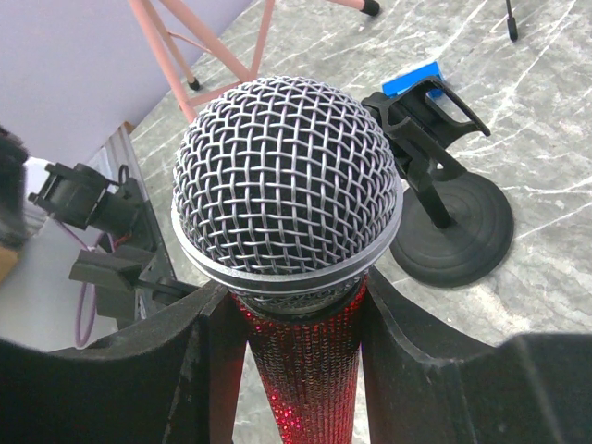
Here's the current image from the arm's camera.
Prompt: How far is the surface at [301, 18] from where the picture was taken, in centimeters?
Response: 66.8

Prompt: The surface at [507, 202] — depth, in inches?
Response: 13.5

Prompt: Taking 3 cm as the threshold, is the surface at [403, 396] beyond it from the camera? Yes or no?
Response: Yes

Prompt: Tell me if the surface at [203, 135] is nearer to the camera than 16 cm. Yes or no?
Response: Yes

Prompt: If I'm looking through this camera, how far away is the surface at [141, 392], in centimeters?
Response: 6.2

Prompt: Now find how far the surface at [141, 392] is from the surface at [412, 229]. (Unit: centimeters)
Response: 34.6

